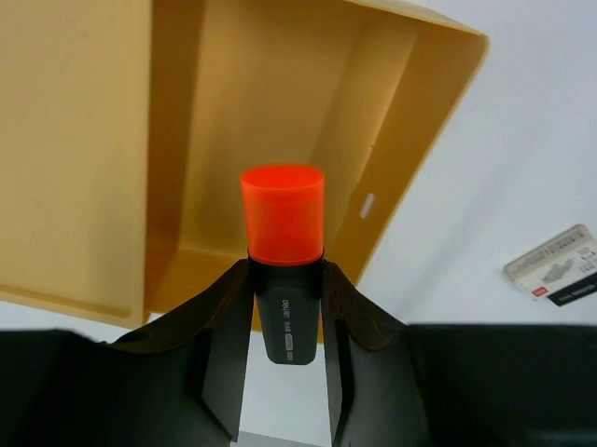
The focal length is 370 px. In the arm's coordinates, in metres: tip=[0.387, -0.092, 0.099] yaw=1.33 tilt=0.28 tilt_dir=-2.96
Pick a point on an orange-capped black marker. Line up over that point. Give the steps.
Orange-capped black marker: pixel (284, 245)
Going straight down, the gripper lands at: (285, 269)
Offset right in the picture ~ 0.002 m
Offset up in the picture ~ 0.025 m
Picture right, in the arm's axes = (cos(yaw), sin(yaw)) = (cos(1.33), sin(1.33)) = (0.238, 0.971)
Picture up, in the arm's axes = (-sin(yaw), cos(yaw)) = (-0.971, 0.238)
Move = offset right * picture right + offset up * picture up = 0.002 * (0.238, 0.971) + 0.025 * (-0.971, 0.238) = (-0.024, 0.008) m
New position = tip + move = (0.387, -0.092) + (-0.024, 0.008) = (0.363, -0.084) m
Length of the move = sqrt((-0.024)**2 + 0.008**2) = 0.025 m
Already lined up (within 0.02 m)? 0.025 >= 0.02, so no
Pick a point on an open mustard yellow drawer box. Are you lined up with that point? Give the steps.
Open mustard yellow drawer box: pixel (233, 140)
Going straight down, the gripper lands at: (285, 269)
Offset right in the picture ~ -0.042 m
Offset up in the picture ~ 0.020 m
Picture right, in the arm's axes = (cos(yaw), sin(yaw)) = (cos(1.33), sin(1.33)) = (0.238, 0.971)
Picture up, in the arm's axes = (-sin(yaw), cos(yaw)) = (-0.971, 0.238)
Move = offset right * picture right + offset up * picture up = -0.042 * (0.238, 0.971) + 0.020 * (-0.971, 0.238) = (-0.029, -0.036) m
New position = tip + move = (0.387, -0.092) + (-0.029, -0.036) = (0.358, -0.128) m
Length of the move = sqrt((-0.029)**2 + (-0.036)**2) = 0.046 m
Lined up (within 0.02 m)? 0.046 >= 0.02, so no
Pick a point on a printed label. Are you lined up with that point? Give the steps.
Printed label: pixel (555, 264)
Going straight down, the gripper lands at: (285, 269)
Offset right in the picture ~ 0.163 m
Offset up in the picture ~ -0.058 m
Picture right, in the arm's axes = (cos(yaw), sin(yaw)) = (cos(1.33), sin(1.33)) = (0.238, 0.971)
Picture up, in the arm's axes = (-sin(yaw), cos(yaw)) = (-0.971, 0.238)
Move = offset right * picture right + offset up * picture up = 0.163 * (0.238, 0.971) + (-0.058) * (-0.971, 0.238) = (0.095, 0.144) m
New position = tip + move = (0.387, -0.092) + (0.095, 0.144) = (0.482, 0.052) m
Length of the move = sqrt(0.095**2 + 0.144**2) = 0.173 m
Lined up (within 0.02 m)? 0.173 >= 0.02, so no
